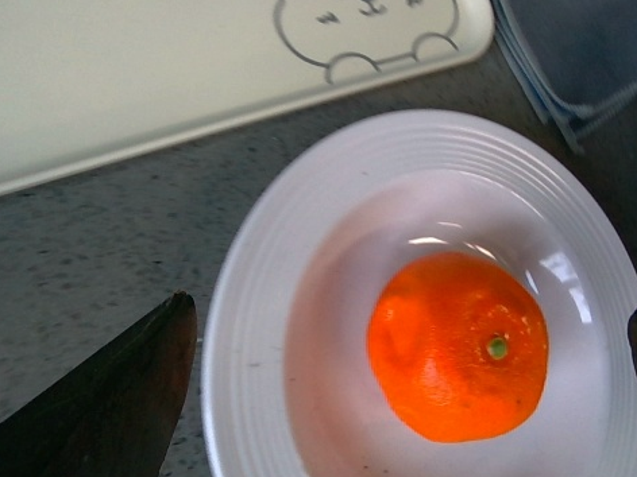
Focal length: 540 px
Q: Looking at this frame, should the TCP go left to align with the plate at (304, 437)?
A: yes
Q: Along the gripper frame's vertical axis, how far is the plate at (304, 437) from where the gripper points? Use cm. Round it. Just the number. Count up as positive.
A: -11
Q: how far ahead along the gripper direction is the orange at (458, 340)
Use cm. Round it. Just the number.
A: 7
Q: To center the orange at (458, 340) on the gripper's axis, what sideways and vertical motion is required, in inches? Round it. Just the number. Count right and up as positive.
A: 1, -3
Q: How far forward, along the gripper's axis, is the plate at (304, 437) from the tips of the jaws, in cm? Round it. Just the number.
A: 5
